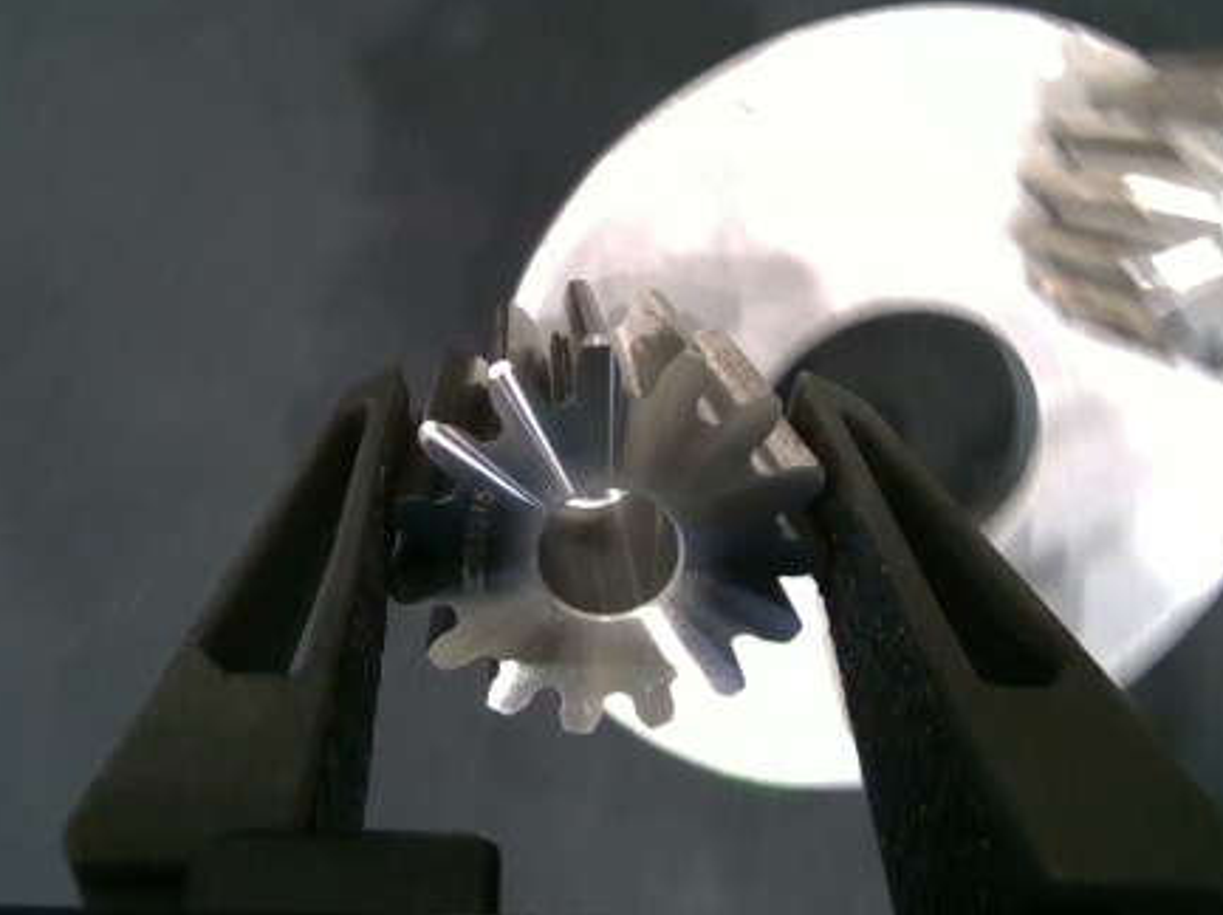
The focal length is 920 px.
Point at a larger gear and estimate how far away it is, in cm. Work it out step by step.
Pixel: (605, 540)
Edges: (572, 730), (641, 301)
Span in the image = √((641 - 572)² + (730 - 301)²) = 435 px
Physical span ≈ 5.4 cm
Depth = focal length × physical span / span in the image = 920 × 5.4 / 435 = 11.4 cm
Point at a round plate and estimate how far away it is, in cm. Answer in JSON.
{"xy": [806, 201], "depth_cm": 14.6}
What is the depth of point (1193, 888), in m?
0.06
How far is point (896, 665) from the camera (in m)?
0.09
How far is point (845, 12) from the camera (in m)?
0.14
